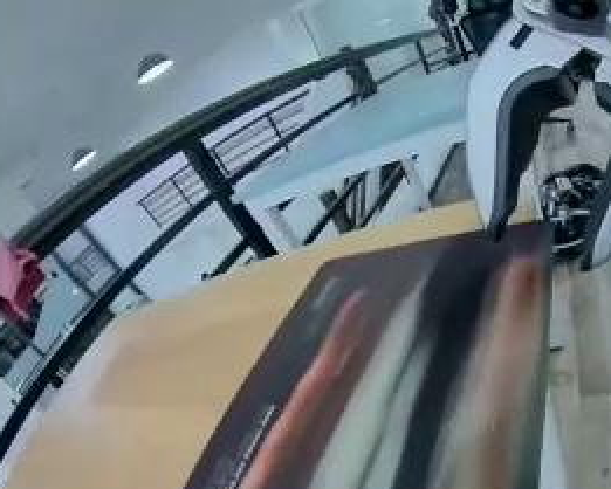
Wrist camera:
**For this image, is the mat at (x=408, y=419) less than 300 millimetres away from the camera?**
yes

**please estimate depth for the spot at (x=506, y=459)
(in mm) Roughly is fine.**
Maybe 98 millimetres.

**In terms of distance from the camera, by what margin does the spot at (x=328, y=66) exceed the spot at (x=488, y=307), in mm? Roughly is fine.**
It's 1587 millimetres deeper.

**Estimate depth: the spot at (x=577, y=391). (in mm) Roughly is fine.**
Somewhere near 708 millimetres.

